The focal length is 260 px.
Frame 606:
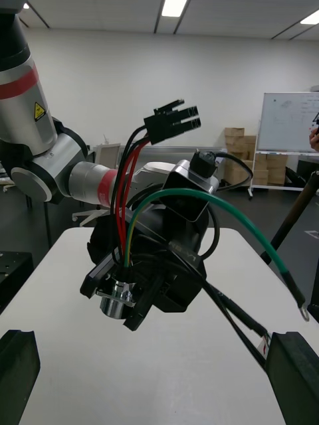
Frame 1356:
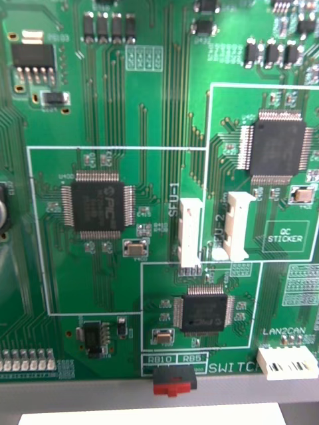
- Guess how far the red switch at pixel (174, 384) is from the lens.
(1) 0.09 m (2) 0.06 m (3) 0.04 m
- (2) 0.06 m
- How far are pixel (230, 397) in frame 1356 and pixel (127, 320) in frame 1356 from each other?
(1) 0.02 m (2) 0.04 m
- (2) 0.04 m
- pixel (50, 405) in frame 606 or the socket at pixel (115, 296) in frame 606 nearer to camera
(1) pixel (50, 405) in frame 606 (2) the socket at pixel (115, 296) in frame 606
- (2) the socket at pixel (115, 296) in frame 606
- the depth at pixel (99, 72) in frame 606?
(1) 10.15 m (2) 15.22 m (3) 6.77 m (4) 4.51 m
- (4) 4.51 m
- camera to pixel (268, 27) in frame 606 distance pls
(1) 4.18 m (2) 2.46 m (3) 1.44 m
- (1) 4.18 m
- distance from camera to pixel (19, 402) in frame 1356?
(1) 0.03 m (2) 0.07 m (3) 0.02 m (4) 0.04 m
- (2) 0.07 m
